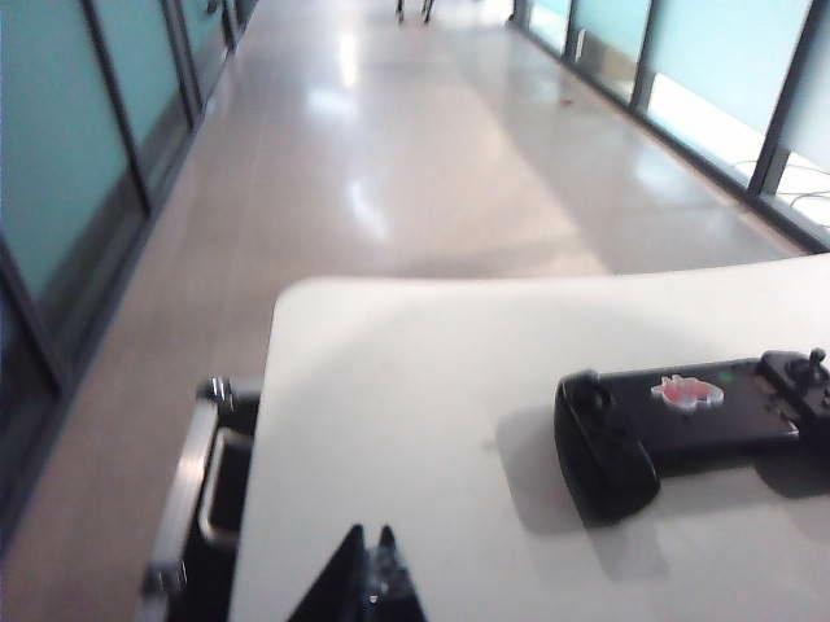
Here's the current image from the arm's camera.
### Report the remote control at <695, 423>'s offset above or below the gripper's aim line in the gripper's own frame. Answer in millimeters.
down 191

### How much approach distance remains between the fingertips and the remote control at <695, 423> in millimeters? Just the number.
264

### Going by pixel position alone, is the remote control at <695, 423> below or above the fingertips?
above

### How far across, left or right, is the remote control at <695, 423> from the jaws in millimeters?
right 197

